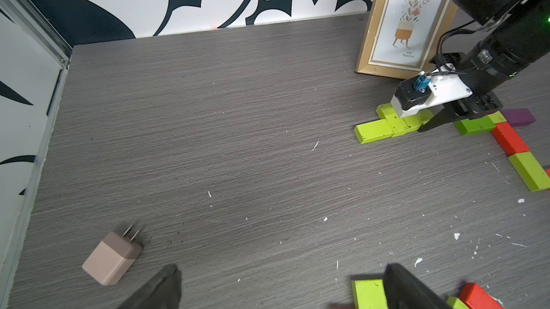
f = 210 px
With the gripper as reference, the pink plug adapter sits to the left.
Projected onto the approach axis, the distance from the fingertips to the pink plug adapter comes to 0.11 m.
